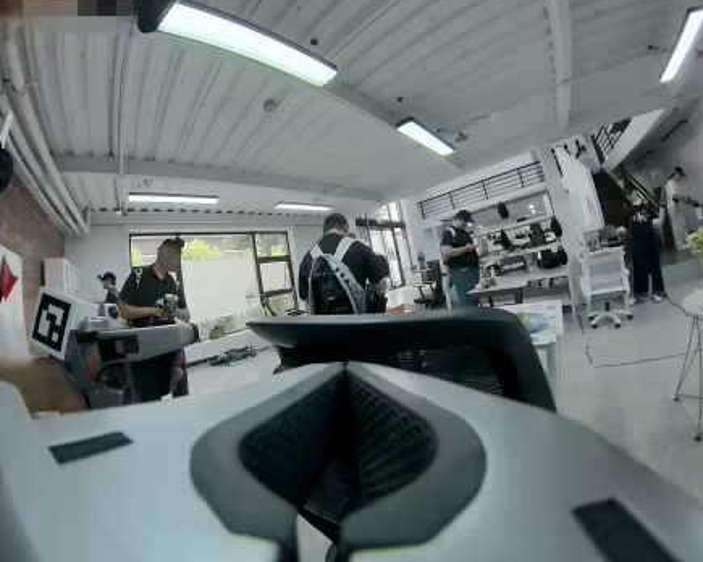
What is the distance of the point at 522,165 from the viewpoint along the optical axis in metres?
5.488

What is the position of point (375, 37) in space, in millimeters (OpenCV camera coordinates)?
(187, -1827, 1308)

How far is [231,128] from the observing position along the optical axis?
2.119 m

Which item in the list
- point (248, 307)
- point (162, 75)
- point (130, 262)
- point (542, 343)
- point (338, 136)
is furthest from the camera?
point (248, 307)

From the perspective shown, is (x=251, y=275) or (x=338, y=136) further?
(x=251, y=275)

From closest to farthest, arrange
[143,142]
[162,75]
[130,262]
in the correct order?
[162,75], [143,142], [130,262]

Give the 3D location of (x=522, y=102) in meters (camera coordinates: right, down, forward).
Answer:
(2.244, -2.233, 2.245)

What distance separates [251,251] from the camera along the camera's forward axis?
17.112 ft

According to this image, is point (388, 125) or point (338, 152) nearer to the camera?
point (388, 125)

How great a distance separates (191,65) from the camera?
1202 mm

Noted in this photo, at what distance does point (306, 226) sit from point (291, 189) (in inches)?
76.60

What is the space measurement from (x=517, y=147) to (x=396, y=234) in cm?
345.5

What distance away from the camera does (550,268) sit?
345.0cm

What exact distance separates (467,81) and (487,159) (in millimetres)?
2124

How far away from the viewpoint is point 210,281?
466.7 centimetres

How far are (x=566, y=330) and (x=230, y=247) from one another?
5971 mm

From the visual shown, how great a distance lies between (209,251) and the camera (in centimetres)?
465.9

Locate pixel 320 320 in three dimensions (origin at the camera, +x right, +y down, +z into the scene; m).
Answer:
(-0.024, 0.031, 0.189)

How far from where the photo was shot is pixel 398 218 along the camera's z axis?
6.160m

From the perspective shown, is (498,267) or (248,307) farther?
(248,307)

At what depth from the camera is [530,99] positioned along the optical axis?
2167 mm

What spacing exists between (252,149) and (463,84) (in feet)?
8.421

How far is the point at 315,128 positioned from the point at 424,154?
2.004m
